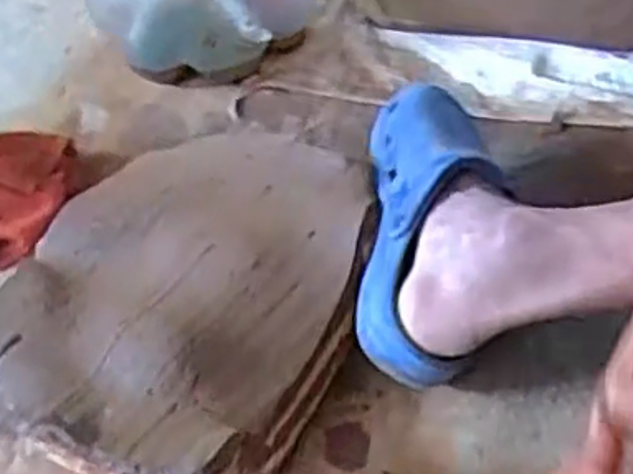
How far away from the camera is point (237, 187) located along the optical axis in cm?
74.8

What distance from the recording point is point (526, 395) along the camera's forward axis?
2.154 feet

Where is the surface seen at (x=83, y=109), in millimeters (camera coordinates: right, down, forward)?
(-238, -130, 945)

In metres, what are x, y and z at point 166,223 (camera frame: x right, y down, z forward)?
(-0.117, -0.010, 0.722)

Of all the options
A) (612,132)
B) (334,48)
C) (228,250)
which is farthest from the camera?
(334,48)

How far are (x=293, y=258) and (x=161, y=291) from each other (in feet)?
0.330

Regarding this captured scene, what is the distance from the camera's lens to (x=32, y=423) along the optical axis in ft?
1.991

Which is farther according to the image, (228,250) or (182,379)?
(228,250)

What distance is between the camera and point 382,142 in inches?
29.17

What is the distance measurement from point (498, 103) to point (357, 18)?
0.193m

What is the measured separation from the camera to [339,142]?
35.05 inches

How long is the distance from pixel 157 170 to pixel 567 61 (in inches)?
15.67

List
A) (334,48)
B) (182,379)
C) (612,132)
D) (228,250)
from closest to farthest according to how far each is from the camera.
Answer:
(182,379) < (228,250) < (612,132) < (334,48)

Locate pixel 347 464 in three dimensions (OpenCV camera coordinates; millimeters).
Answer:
(22, 158, 648)

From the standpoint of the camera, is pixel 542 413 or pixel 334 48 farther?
pixel 334 48

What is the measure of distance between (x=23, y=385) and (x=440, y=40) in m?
0.535

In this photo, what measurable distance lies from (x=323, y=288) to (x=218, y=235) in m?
0.092

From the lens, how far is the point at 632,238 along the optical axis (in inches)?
22.93

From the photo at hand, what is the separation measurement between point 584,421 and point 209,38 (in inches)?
19.64

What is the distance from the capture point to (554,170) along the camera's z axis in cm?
82.1

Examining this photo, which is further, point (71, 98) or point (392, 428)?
point (71, 98)

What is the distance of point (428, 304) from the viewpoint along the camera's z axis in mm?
634

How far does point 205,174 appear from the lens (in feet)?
2.501
